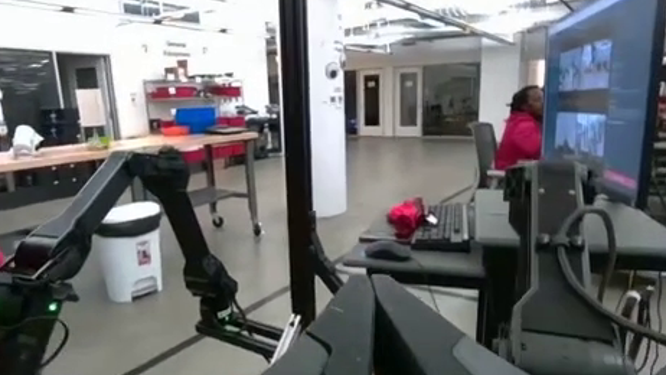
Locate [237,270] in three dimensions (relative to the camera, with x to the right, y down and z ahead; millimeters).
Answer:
(-706, 612, 3407)

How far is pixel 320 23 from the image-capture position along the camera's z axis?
4.357 m

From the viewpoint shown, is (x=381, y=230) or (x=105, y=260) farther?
(x=105, y=260)

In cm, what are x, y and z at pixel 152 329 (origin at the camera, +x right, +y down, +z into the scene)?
(-105.4, 82.7, 266.1)

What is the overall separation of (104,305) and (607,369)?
3235 mm

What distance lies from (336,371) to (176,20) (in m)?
5.981

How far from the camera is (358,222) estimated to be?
14.616 feet

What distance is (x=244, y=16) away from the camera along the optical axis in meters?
5.562

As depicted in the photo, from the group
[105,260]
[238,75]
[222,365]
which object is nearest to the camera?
[222,365]

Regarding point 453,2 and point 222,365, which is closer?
point 222,365

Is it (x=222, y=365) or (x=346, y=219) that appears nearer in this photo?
(x=222, y=365)

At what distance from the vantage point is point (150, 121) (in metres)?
5.559

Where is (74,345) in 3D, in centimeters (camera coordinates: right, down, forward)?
(-141.7, 86.4, 248.2)

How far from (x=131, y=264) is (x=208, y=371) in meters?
1.109

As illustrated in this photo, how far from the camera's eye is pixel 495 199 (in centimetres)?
148.5

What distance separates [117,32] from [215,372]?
4.434 meters

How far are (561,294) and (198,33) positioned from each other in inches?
232.71

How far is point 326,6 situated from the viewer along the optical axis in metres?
4.351

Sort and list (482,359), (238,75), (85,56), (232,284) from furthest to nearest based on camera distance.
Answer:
(238,75)
(85,56)
(232,284)
(482,359)

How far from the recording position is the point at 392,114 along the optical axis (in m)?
5.603

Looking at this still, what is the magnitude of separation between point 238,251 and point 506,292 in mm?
2971

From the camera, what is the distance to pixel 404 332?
7.5cm

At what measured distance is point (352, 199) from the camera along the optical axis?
16.250ft
